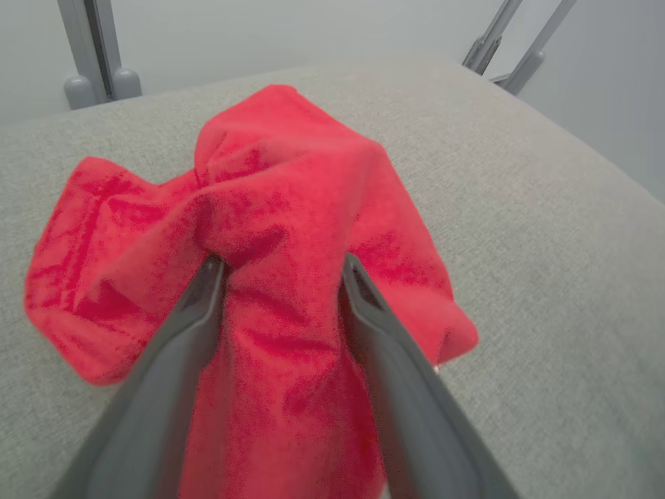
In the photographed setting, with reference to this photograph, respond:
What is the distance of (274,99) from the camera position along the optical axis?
0.202 meters

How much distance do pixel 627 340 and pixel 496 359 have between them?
119 mm

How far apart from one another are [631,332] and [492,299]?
115mm

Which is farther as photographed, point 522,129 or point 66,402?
point 522,129

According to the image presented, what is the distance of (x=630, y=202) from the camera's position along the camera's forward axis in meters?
0.370

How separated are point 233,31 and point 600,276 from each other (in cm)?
58.7

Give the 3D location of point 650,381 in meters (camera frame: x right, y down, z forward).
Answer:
(0.206, 0.086, 0.237)

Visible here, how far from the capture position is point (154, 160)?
8.73 inches

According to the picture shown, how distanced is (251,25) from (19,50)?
0.339 m

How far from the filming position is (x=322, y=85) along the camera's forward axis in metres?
0.351

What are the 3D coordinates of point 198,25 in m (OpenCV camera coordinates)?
(-0.207, -0.348, 0.491)

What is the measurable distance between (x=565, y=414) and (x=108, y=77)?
64.5 centimetres

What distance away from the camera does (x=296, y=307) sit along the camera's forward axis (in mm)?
92

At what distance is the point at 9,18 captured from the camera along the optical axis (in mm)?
336

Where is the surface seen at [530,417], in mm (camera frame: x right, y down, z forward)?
(104, 89, 191)

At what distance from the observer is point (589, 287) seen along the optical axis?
0.267m

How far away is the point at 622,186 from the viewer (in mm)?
387

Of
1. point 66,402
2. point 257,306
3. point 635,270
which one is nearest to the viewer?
point 257,306

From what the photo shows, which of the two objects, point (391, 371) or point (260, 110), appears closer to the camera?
point (391, 371)

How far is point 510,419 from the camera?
186 millimetres

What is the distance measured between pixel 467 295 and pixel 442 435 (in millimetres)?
173

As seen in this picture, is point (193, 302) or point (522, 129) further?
point (522, 129)

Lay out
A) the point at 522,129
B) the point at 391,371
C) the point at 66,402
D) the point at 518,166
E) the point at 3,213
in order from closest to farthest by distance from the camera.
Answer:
the point at 391,371 → the point at 66,402 → the point at 3,213 → the point at 518,166 → the point at 522,129
